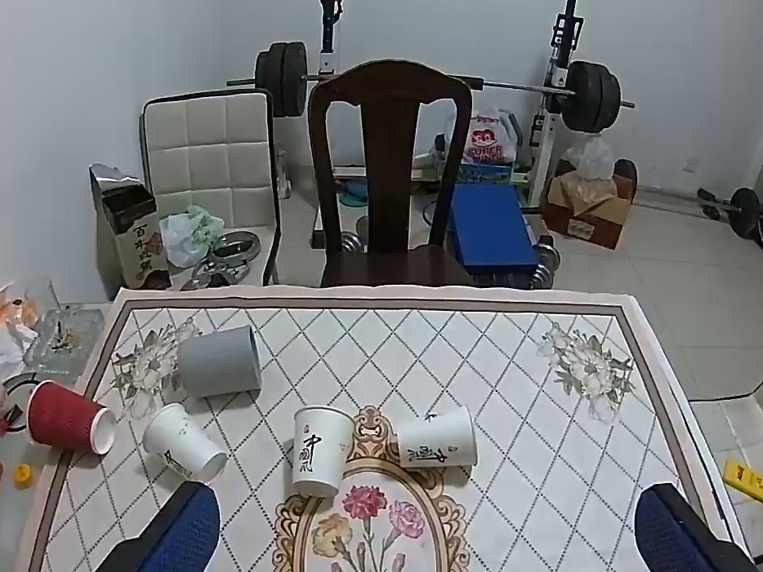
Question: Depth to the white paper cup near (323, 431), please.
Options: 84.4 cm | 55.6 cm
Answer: 55.6 cm

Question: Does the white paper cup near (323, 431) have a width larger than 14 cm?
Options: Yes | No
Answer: No

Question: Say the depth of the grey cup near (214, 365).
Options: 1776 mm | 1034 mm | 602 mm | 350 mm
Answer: 602 mm

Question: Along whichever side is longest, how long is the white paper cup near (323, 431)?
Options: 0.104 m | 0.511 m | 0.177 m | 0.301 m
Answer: 0.104 m

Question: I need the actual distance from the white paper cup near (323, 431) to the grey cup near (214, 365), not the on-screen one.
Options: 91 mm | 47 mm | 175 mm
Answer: 175 mm

